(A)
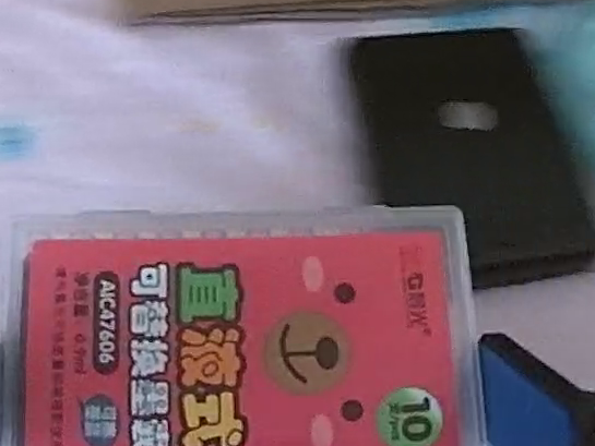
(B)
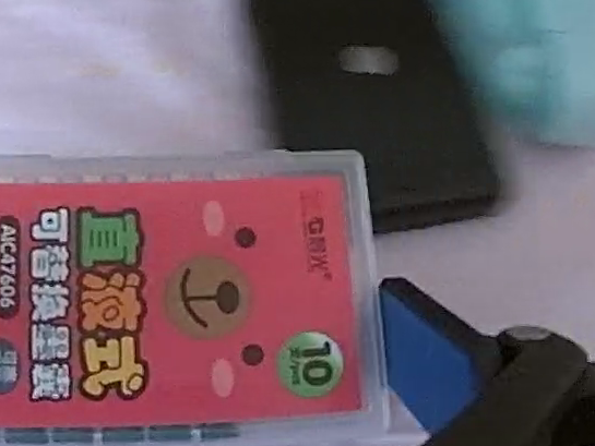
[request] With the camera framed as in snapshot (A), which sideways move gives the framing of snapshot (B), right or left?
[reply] right
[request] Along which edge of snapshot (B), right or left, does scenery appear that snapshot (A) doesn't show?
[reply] right
